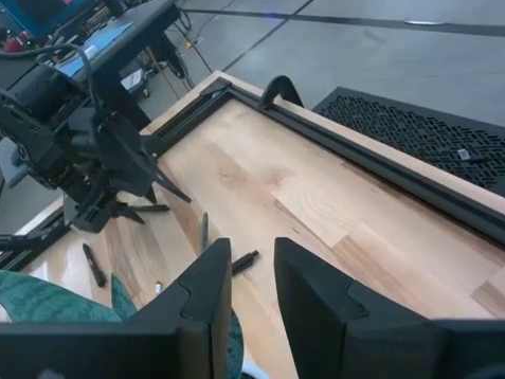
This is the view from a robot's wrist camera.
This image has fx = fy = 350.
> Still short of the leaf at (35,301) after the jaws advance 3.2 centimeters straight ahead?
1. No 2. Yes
2
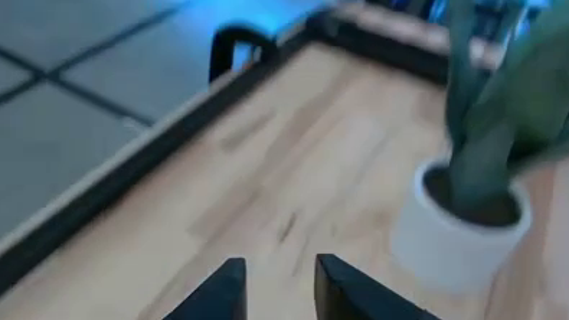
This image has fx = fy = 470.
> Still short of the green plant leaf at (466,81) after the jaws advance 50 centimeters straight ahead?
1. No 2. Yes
1
